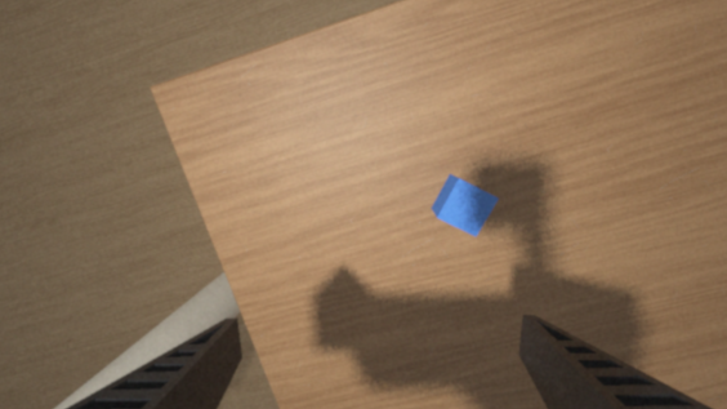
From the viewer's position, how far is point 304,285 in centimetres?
27.8

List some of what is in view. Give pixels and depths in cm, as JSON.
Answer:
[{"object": "block", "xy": [463, 205], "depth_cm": 21.9}]

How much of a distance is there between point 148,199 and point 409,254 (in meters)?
1.172

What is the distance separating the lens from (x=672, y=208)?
0.238 m

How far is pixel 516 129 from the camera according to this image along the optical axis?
0.236 metres

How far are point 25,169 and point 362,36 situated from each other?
150.0 cm

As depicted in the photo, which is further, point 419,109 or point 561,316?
point 561,316

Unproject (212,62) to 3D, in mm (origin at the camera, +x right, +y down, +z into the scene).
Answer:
(-486, -460, 1004)

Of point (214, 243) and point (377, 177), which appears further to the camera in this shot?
point (214, 243)

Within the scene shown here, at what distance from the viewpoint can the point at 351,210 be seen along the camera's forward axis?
0.260 meters

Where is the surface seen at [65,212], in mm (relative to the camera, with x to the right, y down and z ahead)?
(-1078, 27, 1156)

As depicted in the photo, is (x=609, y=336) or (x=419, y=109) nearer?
(x=419, y=109)

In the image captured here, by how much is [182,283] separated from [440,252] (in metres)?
1.204

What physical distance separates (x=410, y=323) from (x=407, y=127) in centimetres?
17.2

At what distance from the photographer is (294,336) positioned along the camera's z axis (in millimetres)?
289

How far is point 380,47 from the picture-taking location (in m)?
0.232

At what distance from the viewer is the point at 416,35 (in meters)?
0.228

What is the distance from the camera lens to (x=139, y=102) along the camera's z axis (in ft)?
3.447
